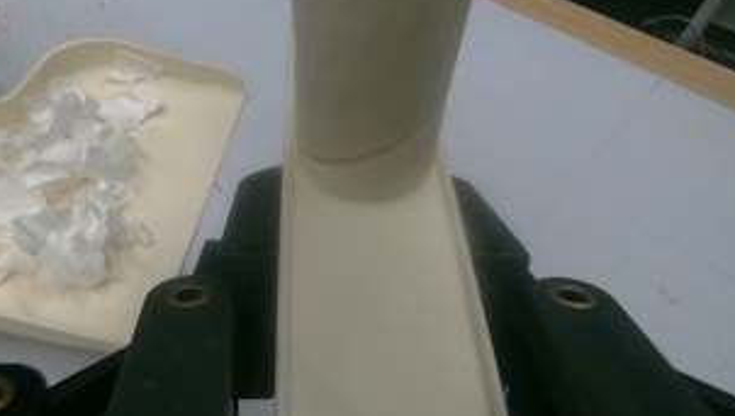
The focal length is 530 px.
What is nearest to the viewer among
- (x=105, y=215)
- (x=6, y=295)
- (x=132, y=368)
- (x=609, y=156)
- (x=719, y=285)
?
(x=132, y=368)

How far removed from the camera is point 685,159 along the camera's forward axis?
0.326 metres

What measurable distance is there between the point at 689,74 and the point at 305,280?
17.48 inches

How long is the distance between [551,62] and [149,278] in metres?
0.302

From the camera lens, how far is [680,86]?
0.381m

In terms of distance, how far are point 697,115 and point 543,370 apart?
35.4cm

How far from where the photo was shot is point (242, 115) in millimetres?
293

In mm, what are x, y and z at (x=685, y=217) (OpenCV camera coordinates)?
(163, 5, 293)

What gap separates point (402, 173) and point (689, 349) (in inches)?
8.05

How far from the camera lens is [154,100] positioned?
0.289m

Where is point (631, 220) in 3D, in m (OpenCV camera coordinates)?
(0.133, 0.006, 0.285)

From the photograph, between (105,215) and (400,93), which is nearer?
(400,93)

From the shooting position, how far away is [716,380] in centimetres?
23.0

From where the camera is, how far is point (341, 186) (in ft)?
0.300

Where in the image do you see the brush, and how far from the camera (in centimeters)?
[378, 317], 7.6 centimeters

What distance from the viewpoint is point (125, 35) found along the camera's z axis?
1.075 feet

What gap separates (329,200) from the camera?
9.0cm

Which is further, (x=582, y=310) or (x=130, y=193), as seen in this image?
(x=130, y=193)
